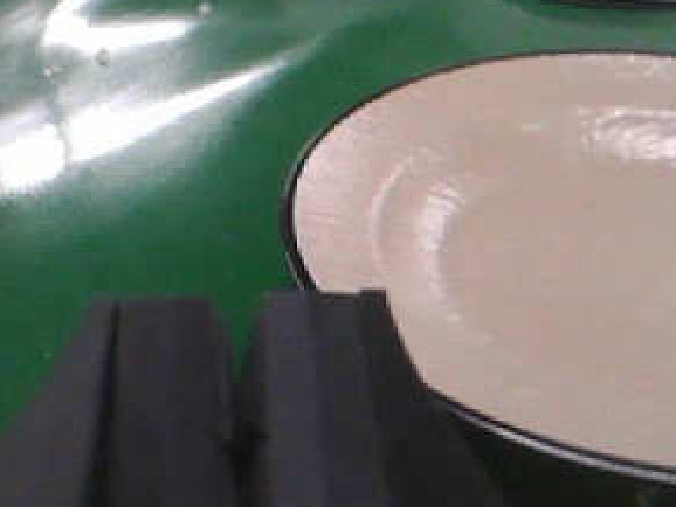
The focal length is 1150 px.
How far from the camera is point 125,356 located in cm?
10.8

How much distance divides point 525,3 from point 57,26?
0.820 ft

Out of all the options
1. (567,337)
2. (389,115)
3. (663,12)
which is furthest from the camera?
(663,12)

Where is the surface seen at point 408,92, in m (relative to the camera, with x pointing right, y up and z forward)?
(0.026, 0.059, 0.425)

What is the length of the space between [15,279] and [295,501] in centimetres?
33.6

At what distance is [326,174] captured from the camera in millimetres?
385

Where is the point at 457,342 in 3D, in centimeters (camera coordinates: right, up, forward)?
(3.4, -2.5, 34.6)

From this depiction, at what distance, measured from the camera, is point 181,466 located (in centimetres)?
9.7

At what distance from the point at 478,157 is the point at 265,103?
0.452ft

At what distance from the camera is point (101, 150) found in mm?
485

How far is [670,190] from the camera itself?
404mm

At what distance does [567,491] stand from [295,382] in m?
0.24

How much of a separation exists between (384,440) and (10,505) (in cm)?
3.0

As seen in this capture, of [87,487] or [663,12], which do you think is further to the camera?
[663,12]

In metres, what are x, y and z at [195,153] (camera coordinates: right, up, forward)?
(-0.060, 0.042, 0.481)

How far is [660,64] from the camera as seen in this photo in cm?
43.5

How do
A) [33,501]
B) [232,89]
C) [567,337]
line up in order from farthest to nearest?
[232,89], [567,337], [33,501]

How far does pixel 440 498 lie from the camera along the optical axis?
9.3 centimetres

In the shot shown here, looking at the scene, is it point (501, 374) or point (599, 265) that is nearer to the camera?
point (501, 374)

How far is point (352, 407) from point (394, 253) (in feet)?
0.88

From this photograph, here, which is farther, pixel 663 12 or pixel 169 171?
pixel 663 12

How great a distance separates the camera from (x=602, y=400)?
325mm

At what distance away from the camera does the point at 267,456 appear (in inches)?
3.75
